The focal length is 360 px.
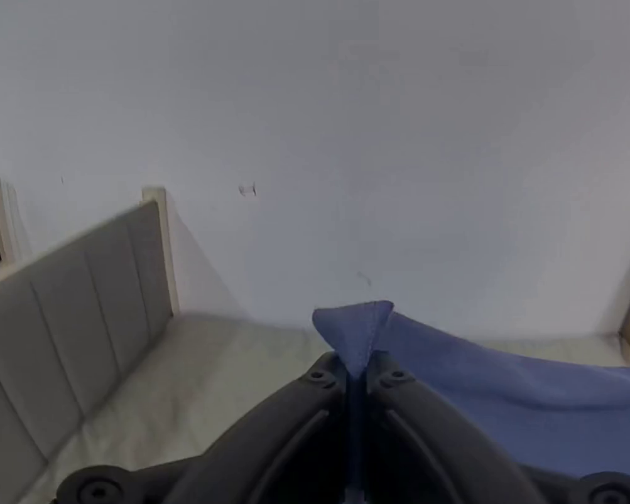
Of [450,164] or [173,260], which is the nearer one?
[450,164]

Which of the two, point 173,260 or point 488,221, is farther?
point 173,260

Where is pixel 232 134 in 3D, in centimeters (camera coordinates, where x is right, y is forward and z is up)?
(-22.6, 90.8, 30.8)

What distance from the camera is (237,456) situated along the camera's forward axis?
0.215 ft

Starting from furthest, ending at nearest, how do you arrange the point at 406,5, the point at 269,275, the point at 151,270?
the point at 269,275
the point at 151,270
the point at 406,5

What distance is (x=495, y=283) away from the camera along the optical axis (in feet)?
3.099

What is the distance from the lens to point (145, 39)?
83.4cm

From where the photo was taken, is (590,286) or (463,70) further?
(590,286)

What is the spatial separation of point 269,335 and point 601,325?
1.096 meters

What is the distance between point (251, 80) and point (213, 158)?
0.237 m

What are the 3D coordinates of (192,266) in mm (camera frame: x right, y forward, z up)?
(-383, 1087, -52)

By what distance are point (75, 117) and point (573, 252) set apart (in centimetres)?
161.5

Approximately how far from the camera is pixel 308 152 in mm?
894

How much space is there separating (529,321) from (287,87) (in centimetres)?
99.0

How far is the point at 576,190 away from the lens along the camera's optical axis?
2.628ft

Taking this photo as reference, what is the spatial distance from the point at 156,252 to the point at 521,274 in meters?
1.050

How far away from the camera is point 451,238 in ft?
3.010

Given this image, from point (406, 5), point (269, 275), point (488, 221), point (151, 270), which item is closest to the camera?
point (406, 5)

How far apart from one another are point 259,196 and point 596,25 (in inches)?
41.57

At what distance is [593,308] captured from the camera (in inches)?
36.44

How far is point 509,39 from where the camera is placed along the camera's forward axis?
68.7 cm

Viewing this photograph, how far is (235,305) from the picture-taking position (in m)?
1.114

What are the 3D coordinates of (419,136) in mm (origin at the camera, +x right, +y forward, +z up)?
(258, 829, 286)
